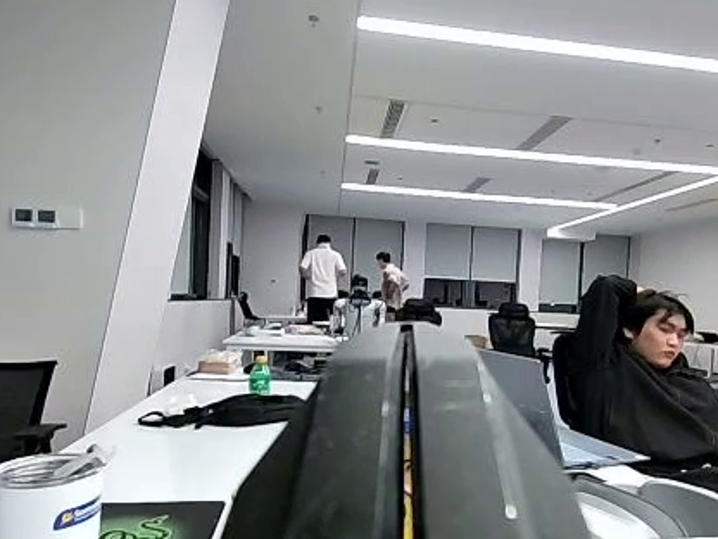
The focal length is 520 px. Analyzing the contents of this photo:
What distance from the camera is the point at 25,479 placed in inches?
17.54

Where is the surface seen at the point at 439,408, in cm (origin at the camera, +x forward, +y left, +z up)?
(6.8, -1.1, -1.9)

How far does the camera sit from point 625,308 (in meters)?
1.491

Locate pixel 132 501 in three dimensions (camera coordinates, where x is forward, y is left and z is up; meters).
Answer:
(0.796, 0.340, -0.350)

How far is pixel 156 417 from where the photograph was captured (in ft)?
4.160

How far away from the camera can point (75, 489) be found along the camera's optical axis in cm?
44.7

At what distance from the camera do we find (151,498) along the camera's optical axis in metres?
0.813

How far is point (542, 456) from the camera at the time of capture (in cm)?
6.2

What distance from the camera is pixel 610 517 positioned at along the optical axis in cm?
57.7

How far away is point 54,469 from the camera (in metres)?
0.466

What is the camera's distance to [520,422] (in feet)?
0.220

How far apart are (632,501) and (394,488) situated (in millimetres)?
670

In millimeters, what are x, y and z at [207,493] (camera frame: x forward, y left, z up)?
(836, 240, -358)
